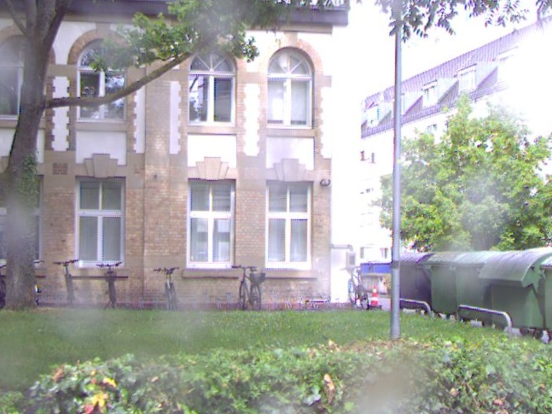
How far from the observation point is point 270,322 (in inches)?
494

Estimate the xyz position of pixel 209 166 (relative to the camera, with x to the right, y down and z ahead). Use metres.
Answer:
(-1.78, -1.02, 22.05)

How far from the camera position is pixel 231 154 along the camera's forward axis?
22.3 m

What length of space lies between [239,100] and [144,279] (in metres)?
5.18

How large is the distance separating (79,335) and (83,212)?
38.3 feet

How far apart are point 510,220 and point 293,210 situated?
56.4ft

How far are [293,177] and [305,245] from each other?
1826mm

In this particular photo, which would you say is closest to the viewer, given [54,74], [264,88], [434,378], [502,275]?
[434,378]

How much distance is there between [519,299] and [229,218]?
9.95 metres

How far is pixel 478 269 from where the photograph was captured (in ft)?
48.5

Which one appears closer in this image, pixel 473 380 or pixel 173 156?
pixel 473 380

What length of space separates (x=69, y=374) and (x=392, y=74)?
18.6 feet

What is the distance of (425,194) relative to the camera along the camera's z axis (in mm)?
40652

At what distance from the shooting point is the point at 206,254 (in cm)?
2228

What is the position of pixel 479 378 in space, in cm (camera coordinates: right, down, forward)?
(119, 98, 505)

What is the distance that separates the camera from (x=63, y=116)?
21392 mm

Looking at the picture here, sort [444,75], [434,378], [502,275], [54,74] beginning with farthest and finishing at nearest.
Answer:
1. [444,75]
2. [54,74]
3. [502,275]
4. [434,378]

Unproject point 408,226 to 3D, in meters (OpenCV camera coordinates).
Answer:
(5.96, 0.87, 39.13)

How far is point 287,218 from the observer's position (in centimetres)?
2325

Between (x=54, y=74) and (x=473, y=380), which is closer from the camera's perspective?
(x=473, y=380)

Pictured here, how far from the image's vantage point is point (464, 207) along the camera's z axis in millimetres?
37370

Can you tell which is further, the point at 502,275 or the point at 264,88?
the point at 264,88

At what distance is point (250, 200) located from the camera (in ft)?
73.2
